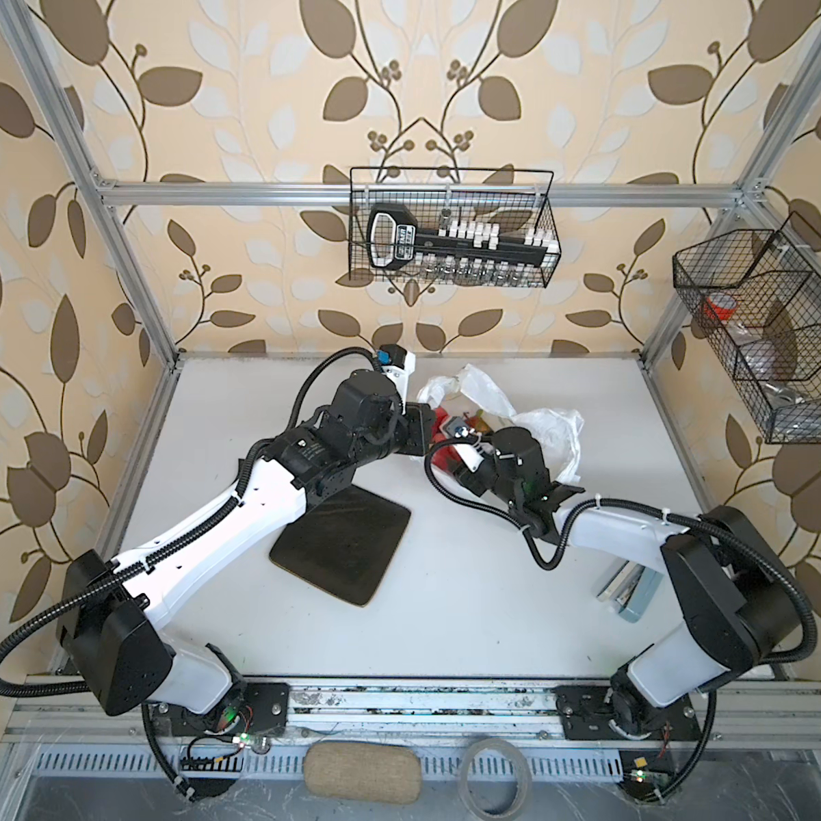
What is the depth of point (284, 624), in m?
1.254
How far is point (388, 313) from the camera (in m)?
1.164
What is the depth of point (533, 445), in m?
0.698
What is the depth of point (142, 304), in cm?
114.2
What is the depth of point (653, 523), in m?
0.539
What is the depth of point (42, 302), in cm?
83.6
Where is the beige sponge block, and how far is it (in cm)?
(377, 765), 67.8 cm
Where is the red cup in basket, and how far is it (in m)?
(719, 306), 0.893 m
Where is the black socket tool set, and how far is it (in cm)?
(396, 242), 86.3 cm
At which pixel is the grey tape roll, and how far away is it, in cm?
(523, 768), 71.3 cm
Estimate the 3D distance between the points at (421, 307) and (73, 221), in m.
0.708
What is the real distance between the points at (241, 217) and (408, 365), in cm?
54.7
